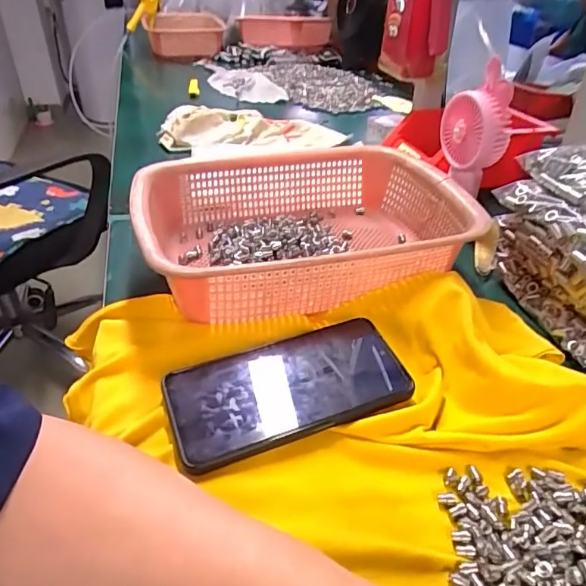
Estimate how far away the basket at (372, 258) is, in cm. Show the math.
Edges: (139, 247), (491, 219)
Actual size parallel to the image plane ≈ 33.2 cm
Size in the image = √((491 - 139)² + (247 - 219)²) = 353 px
Focal length ≈ 500 px
Depth = focal length × actual size / size in the image = 500 × 33.2 / 353 = 47.0 cm
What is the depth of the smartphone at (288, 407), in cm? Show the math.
Edges: (171, 433), (397, 358)
Actual size parallel to the image plane ≈ 16.5 cm
Size in the image = √((397 - 171)² + (433 - 358)²) = 238 px
Depth = focal length × actual size / size in the image = 500 × 16.5 / 238 = 34.7 cm
